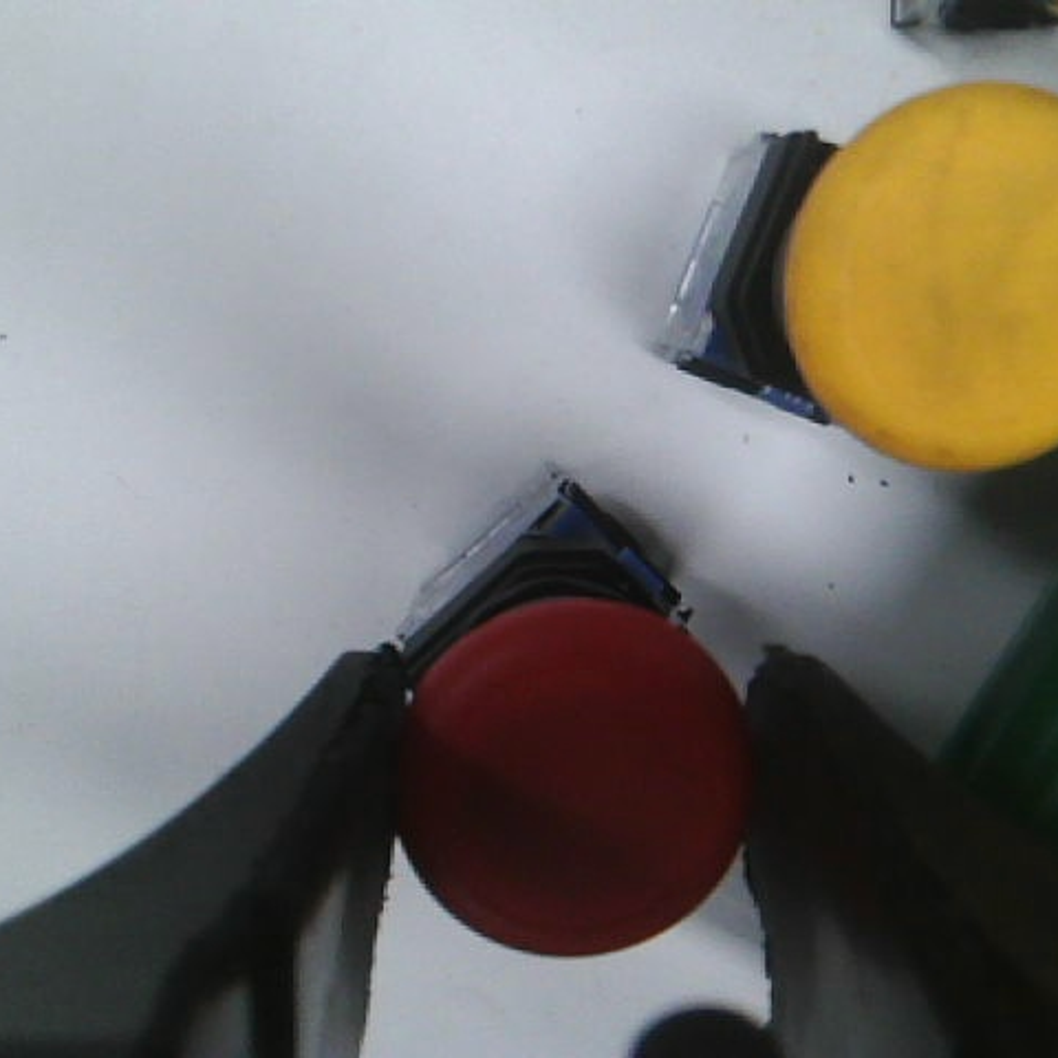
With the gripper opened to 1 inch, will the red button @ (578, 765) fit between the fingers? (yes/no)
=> no
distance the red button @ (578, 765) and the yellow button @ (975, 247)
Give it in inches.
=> 2.6
